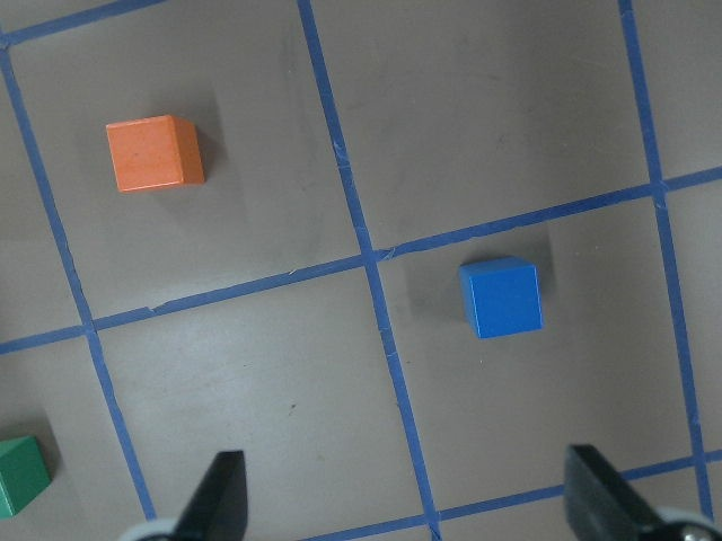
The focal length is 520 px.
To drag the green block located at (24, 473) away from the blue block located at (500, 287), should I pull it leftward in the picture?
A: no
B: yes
B
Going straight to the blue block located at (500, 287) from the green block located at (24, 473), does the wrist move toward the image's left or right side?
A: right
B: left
A
